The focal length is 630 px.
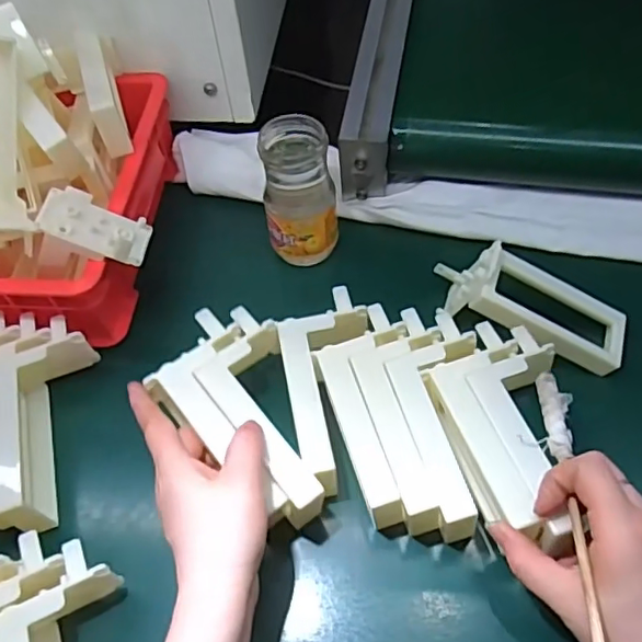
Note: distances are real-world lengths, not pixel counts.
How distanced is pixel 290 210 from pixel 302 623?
30.6 cm

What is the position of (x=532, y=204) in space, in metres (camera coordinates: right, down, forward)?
(0.189, -0.104, 0.558)

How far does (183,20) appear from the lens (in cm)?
55.8

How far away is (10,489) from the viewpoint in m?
0.412

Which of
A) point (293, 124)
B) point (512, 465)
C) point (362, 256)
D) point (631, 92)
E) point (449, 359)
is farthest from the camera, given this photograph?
point (631, 92)

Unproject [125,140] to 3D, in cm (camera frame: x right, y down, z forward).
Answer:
(-16.4, -15.1, 52.5)

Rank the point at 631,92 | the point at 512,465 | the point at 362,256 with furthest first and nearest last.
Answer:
the point at 631,92
the point at 362,256
the point at 512,465

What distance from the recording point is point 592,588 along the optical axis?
32.4cm

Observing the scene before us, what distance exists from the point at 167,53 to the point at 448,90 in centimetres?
70.3

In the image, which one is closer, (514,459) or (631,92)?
(514,459)

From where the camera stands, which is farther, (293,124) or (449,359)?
(293,124)

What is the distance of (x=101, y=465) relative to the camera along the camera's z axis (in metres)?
0.467

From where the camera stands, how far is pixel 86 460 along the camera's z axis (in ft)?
1.542

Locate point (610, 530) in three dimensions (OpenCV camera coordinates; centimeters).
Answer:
(15.2, 11.0, 32.9)

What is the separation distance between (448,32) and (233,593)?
1.090m

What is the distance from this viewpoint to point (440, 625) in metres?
0.389

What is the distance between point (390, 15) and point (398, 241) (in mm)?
217

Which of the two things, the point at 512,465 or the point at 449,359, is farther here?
the point at 449,359

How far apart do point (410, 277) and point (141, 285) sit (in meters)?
0.237

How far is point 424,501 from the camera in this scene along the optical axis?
387 mm

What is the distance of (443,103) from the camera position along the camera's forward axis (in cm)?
115.1

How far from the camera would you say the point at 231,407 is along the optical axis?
1.362 feet

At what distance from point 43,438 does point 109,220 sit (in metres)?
0.173
